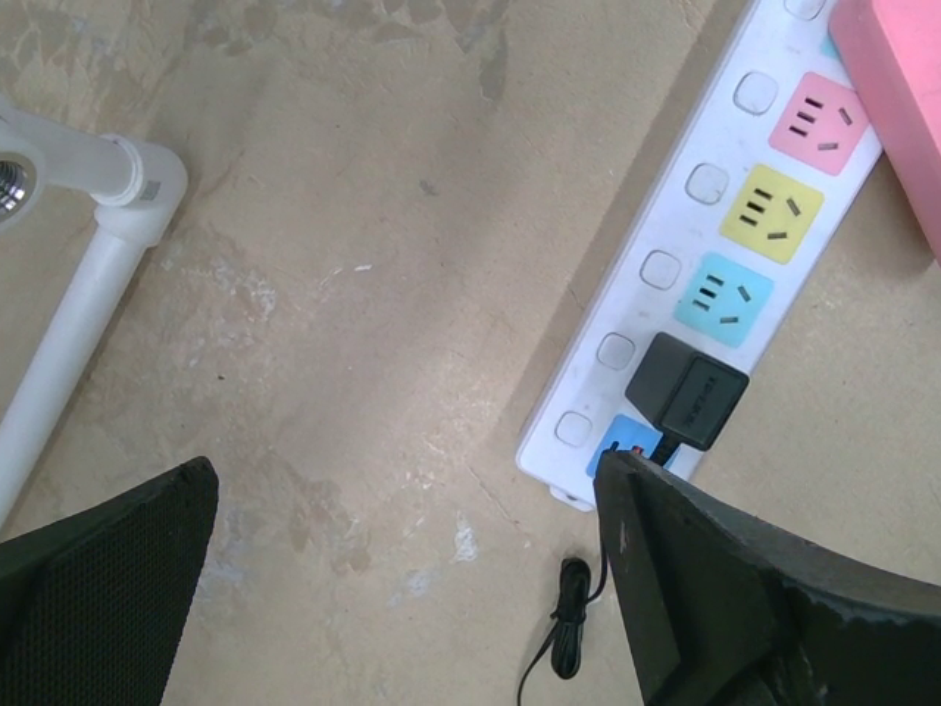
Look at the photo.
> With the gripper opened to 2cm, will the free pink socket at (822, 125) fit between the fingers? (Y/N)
N
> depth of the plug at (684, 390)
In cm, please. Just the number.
24
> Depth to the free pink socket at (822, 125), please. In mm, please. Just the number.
267
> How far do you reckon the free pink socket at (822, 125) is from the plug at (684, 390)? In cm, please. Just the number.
13
